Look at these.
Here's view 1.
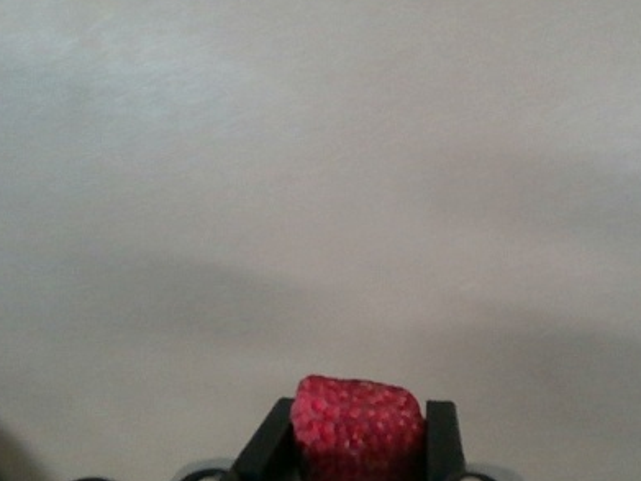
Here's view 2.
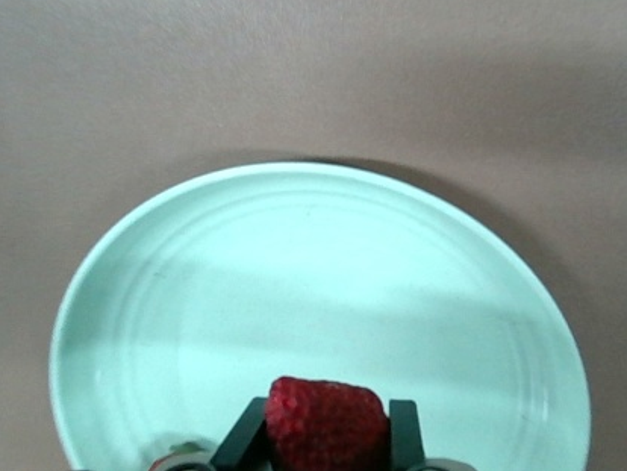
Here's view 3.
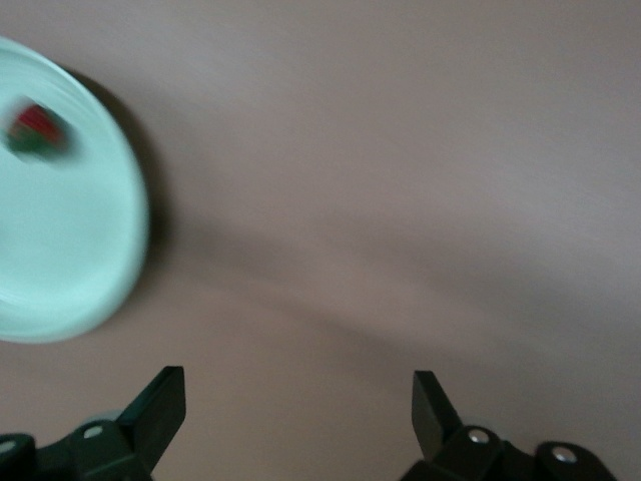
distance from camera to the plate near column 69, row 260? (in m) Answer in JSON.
{"result_m": 0.282}
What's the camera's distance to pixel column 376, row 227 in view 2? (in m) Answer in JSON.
{"result_m": 0.208}
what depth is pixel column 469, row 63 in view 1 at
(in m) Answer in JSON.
{"result_m": 0.242}
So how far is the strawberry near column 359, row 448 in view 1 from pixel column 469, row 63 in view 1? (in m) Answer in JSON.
{"result_m": 0.166}
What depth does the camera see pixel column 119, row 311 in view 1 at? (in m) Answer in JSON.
{"result_m": 0.283}
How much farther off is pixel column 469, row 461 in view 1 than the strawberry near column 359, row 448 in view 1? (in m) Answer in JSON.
{"result_m": 0.141}
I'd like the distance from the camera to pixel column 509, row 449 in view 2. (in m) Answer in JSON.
{"result_m": 0.224}
